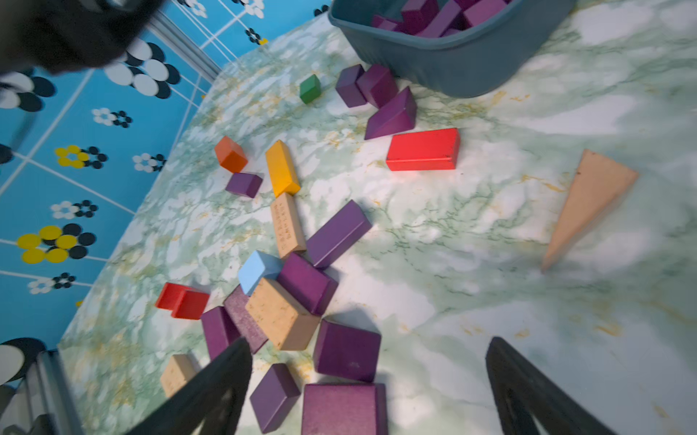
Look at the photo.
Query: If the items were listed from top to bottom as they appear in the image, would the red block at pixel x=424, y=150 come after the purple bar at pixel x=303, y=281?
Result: no
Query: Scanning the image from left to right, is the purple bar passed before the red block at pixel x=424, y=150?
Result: yes
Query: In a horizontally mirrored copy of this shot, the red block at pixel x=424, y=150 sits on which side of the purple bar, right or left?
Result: left
